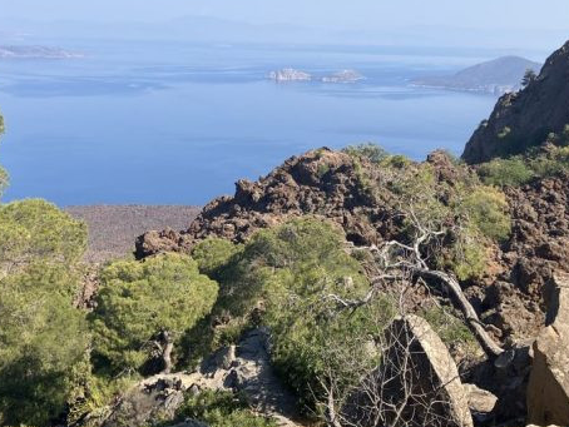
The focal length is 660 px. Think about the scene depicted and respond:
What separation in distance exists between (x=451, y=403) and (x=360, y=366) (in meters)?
1.51

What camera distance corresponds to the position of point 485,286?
21.3 meters

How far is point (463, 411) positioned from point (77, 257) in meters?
14.6

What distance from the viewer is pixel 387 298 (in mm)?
12585

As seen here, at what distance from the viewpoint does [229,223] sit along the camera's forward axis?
29.2 m

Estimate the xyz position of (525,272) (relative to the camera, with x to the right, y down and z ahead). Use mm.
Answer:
(6729, 1614, 19172)

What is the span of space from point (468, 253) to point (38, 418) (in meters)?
14.1

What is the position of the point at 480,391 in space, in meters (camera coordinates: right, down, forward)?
(2.99, 2.71, 10.63)

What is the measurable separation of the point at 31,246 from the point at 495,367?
12.3m

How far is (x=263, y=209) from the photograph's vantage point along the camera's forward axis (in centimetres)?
3146

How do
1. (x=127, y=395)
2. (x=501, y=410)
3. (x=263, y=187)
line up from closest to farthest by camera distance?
(x=501, y=410), (x=127, y=395), (x=263, y=187)

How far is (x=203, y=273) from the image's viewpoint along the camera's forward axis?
2055cm

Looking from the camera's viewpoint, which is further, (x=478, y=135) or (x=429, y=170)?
(x=478, y=135)

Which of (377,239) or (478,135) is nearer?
(377,239)

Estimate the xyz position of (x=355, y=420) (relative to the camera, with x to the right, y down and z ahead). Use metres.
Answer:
(0.92, 2.72, 9.07)

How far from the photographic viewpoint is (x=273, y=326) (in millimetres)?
12932

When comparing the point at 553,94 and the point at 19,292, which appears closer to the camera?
the point at 19,292

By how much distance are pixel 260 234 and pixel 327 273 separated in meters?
4.20

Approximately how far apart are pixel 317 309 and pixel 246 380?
1.77m

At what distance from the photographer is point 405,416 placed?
8428 millimetres

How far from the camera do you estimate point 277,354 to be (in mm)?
11905

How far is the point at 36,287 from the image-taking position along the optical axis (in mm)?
15964

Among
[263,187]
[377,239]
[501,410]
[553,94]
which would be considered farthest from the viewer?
[553,94]
